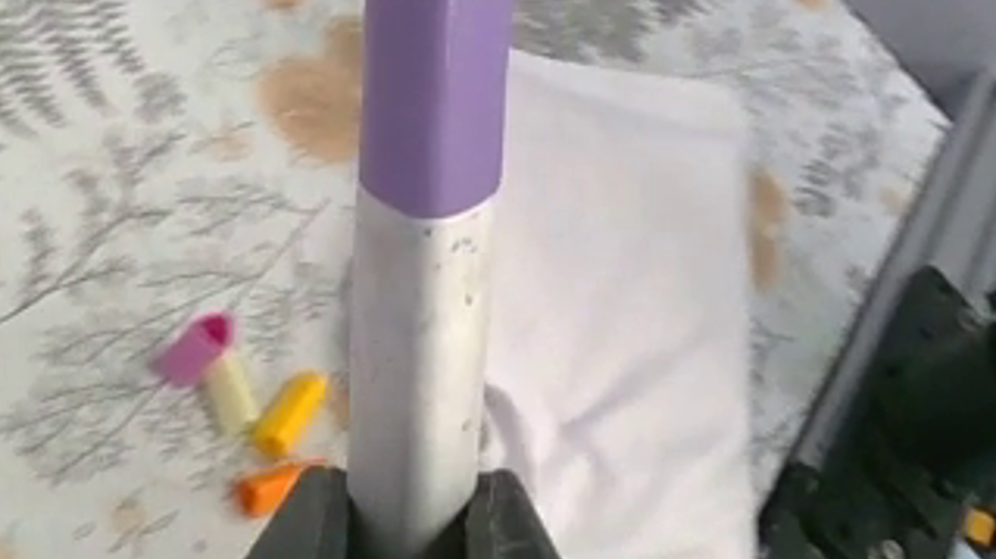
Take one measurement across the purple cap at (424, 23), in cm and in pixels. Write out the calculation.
Physical size ≈ 1.2 cm
Edge pixels: (367, 20), (510, 28)
Size in the image = √((510 − 367)² + (28 − 20)²) = 143 px
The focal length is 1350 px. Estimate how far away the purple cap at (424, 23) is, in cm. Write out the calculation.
Depth = focal length × physical size / size in the image = 1350 × 1.2 / 143 = 11.3 cm
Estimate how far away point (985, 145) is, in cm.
78.0
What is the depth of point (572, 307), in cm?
49.5
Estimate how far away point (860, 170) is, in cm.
69.5
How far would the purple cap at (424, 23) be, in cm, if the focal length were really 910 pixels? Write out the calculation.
Depth = focal length × physical size / size in the image = 910 × 1.2 / 143 = 7.6 cm
